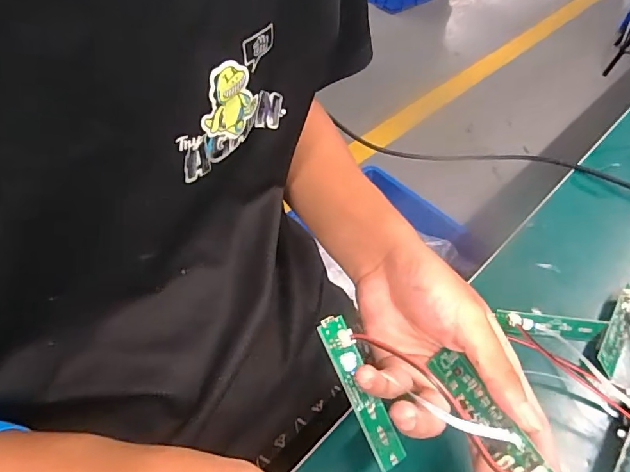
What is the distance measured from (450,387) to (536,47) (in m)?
2.352

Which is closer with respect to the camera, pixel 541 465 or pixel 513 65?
pixel 541 465

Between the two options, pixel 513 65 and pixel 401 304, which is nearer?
pixel 401 304

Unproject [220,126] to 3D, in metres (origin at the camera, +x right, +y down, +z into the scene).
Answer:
(-0.055, -0.064, 0.263)

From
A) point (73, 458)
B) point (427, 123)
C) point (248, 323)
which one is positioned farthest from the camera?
point (427, 123)

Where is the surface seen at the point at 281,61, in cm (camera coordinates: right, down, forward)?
(-2.1, -10.8, 27.6)

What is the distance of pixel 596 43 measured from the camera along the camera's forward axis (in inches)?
84.78

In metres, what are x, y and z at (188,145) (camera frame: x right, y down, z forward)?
(-0.070, -0.051, 0.249)

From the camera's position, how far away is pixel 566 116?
1878 millimetres

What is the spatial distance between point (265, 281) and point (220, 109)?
131 millimetres

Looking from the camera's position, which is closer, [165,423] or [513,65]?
[165,423]

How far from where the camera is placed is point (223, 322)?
1.078ft

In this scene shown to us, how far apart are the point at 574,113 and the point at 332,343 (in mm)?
2052

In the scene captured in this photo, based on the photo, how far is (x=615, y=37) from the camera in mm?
2153

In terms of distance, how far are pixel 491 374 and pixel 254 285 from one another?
0.546 feet

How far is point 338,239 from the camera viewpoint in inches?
13.15

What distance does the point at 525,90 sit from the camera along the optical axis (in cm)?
198.0

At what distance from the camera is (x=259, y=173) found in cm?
32.8

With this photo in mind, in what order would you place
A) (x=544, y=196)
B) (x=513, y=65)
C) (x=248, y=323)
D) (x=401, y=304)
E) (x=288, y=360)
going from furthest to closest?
(x=513, y=65) > (x=544, y=196) > (x=288, y=360) > (x=248, y=323) > (x=401, y=304)

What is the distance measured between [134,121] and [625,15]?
2.771 m

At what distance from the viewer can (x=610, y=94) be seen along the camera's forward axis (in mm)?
1943

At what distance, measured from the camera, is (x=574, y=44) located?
7.059ft

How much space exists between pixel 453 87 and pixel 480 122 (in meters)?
0.267
